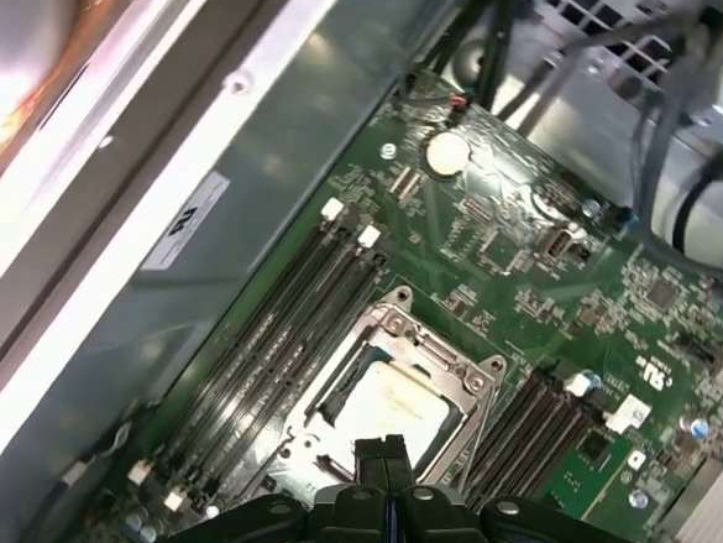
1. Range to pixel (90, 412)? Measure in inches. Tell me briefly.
The distance from the camera to pixel (90, 412) is 6.3 inches.
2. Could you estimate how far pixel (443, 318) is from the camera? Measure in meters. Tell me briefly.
Measured from the camera, pixel (443, 318) is 0.235 meters away.
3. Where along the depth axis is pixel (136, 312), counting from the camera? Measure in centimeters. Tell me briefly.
The distance between the lens and pixel (136, 312) is 13.4 centimeters.
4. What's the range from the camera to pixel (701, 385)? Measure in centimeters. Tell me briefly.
Along the camera's viewing axis, pixel (701, 385) is 23.6 centimeters out.
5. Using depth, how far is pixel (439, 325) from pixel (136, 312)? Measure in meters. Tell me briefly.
Straight-line distance, pixel (439, 325) to pixel (136, 312): 0.142 meters.
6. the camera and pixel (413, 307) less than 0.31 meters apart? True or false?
True.
